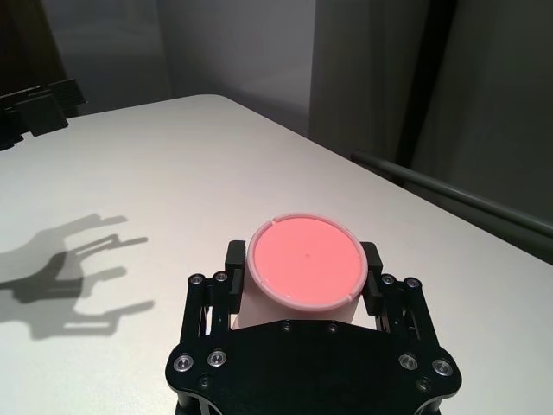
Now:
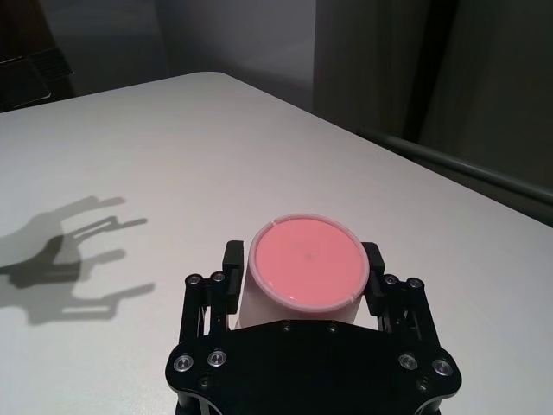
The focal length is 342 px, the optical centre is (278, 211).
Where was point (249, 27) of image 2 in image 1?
[250, 54]
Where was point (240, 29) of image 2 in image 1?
[241, 56]
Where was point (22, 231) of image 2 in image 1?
[26, 246]
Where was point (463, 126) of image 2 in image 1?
[453, 153]
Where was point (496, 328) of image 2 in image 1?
[478, 350]
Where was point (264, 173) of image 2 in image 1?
[262, 196]
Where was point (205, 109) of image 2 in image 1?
[205, 131]
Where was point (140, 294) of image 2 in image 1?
[140, 311]
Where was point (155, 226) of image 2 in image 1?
[156, 245]
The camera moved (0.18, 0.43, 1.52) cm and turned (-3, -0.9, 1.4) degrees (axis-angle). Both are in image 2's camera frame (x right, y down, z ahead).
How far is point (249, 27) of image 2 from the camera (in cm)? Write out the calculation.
Same point in image 1: (250, 54)
Lens distortion: small
With the camera's turn undone = (250, 54) rotated by (3, 0.9, -1.4) degrees = (251, 33)
Disparity in y = 33 - 27 = 6 px, too small to triangulate
Depth by eye ≈ 61.4 cm
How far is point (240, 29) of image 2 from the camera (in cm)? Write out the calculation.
Same point in image 1: (241, 56)
Lens distortion: small
With the camera's turn undone = (241, 56) rotated by (3, 0.9, -1.4) degrees = (241, 35)
Disparity in y = 35 - 29 = 6 px, too small to triangulate
Depth by eye ≈ 63.6 cm
